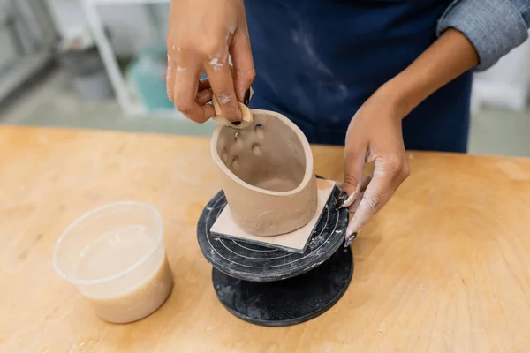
the plastic container located at (117, 260) z distance from camera (centimetres) = 84
camera range to the pottery wheel located at (278, 269) (centimetres) = 75
range delta point (196, 169) minus the square wooden board located at (282, 239) (centimetres) = 22
the wet clay pot located at (267, 174) depth value (centimetres) = 85
range to point (283, 200) (centimetres) = 75
point (524, 210) depth from viewpoint (centimetres) = 86
